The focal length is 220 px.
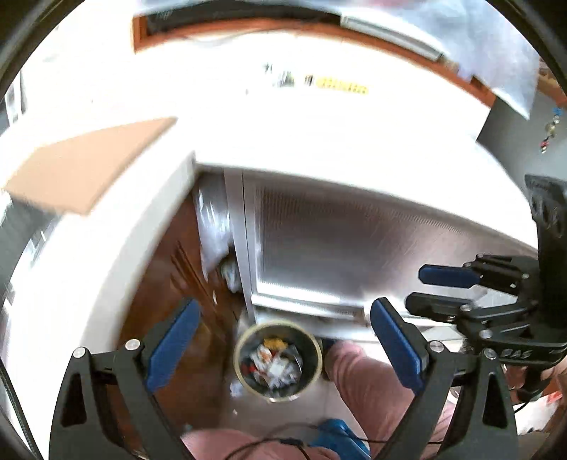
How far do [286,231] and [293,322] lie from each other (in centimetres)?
38.9

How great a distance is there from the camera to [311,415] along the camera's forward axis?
0.58 metres

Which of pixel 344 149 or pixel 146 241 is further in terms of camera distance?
pixel 344 149

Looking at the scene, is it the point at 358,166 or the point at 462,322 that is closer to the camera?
the point at 462,322

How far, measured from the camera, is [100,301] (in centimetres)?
8.7

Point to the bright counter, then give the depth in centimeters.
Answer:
(319, 134), 19.7 centimeters

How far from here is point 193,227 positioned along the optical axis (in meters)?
0.24

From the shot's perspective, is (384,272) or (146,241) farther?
(384,272)

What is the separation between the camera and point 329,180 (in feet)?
0.54

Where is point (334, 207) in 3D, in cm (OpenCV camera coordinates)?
(5.5, -3.4, 22.9)

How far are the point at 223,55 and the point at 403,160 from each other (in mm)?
351

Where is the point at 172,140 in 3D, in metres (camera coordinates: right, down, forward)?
(-0.104, -0.093, 0.171)

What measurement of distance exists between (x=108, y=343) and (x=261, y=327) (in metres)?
0.49

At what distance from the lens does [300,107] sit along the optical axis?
25.0cm

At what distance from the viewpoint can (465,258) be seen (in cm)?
25.8

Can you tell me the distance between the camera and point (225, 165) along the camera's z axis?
16.8 cm

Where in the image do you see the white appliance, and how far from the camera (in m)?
[354, 254], 0.293 m

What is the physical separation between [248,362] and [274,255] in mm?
477

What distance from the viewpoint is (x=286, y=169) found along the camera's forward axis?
0.16 m
